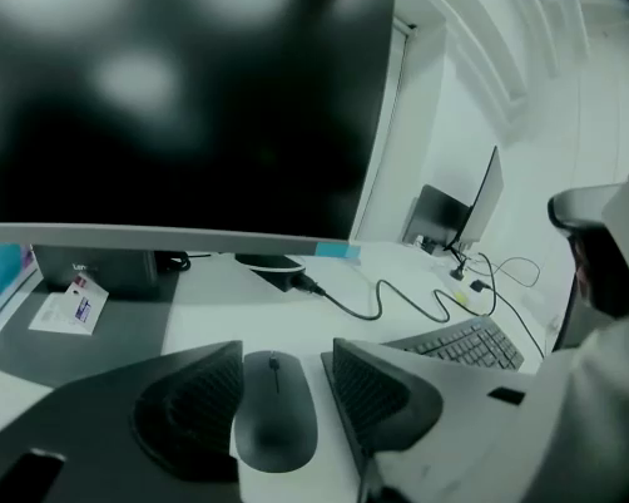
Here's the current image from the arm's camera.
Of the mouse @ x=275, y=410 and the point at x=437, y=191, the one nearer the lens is the mouse @ x=275, y=410.
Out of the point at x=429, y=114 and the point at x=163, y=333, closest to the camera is the point at x=163, y=333.
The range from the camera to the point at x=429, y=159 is 26 inches.
